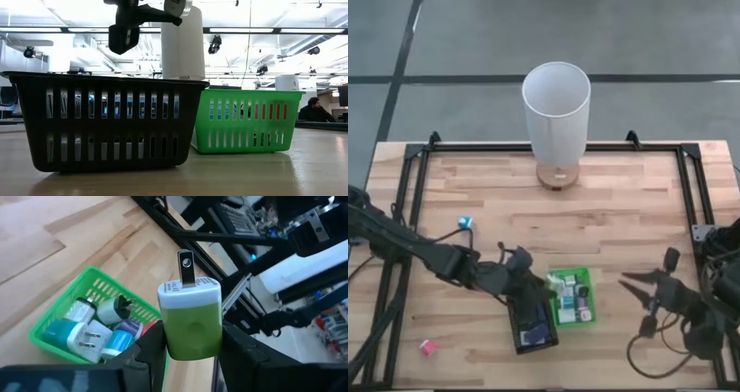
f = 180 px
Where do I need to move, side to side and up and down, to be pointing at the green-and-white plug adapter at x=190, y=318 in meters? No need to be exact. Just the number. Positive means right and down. [0.00, -0.02]
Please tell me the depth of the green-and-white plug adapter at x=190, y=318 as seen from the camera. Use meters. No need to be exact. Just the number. 0.08
